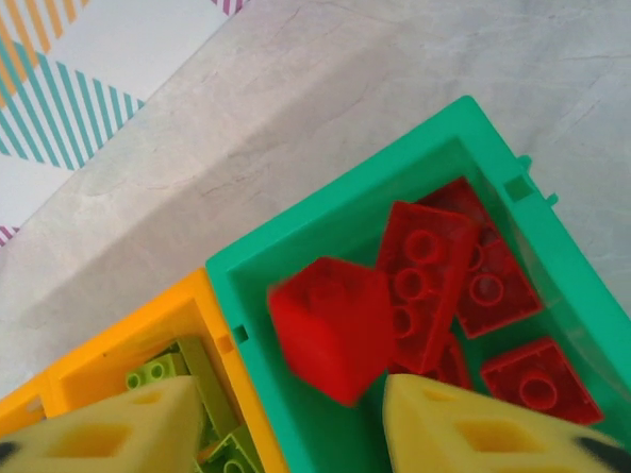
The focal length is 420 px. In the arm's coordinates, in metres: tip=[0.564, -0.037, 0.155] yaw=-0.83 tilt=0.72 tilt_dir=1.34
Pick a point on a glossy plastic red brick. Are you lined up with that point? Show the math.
Glossy plastic red brick: pixel (331, 311)
Where the gripper would land if lowered vertically: (374, 353)
Gap right in the image ≈ -0.011 m
Gap up in the image ≈ 0.017 m
Image right, in the arm's axes = (cos(yaw), sin(yaw)) = (cos(-0.83), sin(-0.83)) = (0.675, -0.738)
Image up, in the arm's axes = (-sin(yaw), cos(yaw)) = (0.738, 0.675)
Move = gap right × image right + gap up × image up = -0.011 × (0.675, -0.738) + 0.017 × (0.738, 0.675) = (0.005, 0.020) m
New position = tip + move = (0.564, -0.037) + (0.005, 0.020) = (0.569, -0.017) m
Length of the move = √(0.005² + 0.020²) = 0.021 m
Lined up (within 0.02 m)? 0.021 ≥ 0.02, so no
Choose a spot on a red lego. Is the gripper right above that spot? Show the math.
Red lego: pixel (426, 248)
Where the gripper would land if lowered vertically: (374, 353)
Gap right in the image ≈ 0.017 m
Gap up in the image ≈ 0.040 m
Image right, in the arm's axes = (cos(yaw), sin(yaw)) = (cos(-0.83), sin(-0.83)) = (0.675, -0.738)
Image up, in the arm's axes = (-sin(yaw), cos(yaw)) = (0.738, 0.675)
Move = gap right × image right + gap up × image up = 0.017 × (0.675, -0.738) + 0.040 × (0.738, 0.675) = (0.041, 0.014) m
New position = tip + move = (0.564, -0.037) + (0.041, 0.014) = (0.605, -0.023) m
Length of the move = √(0.041² + 0.014²) = 0.043 m
Lined up (within 0.02 m)? 0.043 ≥ 0.02, so no
